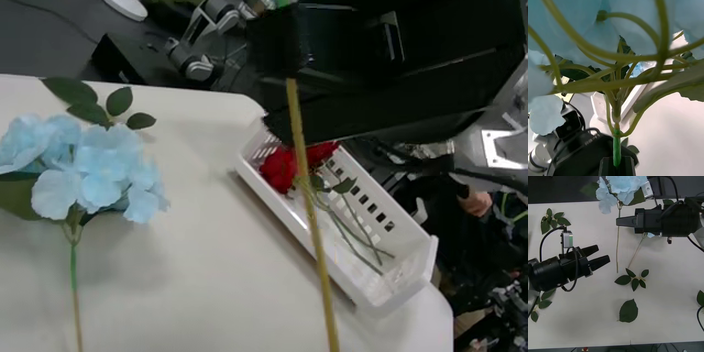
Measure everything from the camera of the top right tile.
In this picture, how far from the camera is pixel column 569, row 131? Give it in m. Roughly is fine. 0.25
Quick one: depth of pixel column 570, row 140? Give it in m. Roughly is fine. 0.25
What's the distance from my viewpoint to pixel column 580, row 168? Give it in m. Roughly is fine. 0.20
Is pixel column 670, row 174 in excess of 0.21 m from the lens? yes
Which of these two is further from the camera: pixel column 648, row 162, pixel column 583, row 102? pixel column 583, row 102
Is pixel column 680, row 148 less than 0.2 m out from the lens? no
